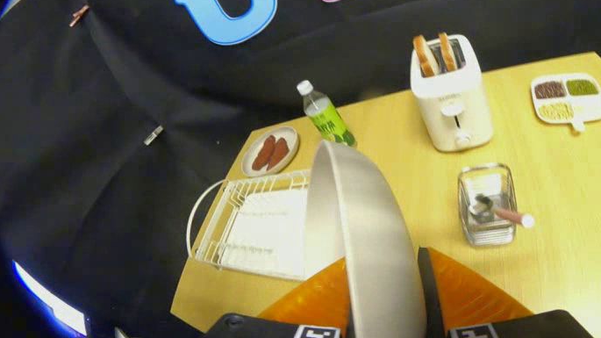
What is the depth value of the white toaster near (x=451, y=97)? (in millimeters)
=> Estimated at 383 mm.
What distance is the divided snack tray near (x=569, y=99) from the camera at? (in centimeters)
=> Maybe 34.0 cm.
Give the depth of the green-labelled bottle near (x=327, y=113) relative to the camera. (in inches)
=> Roughly 23.0 in from the viewpoint.
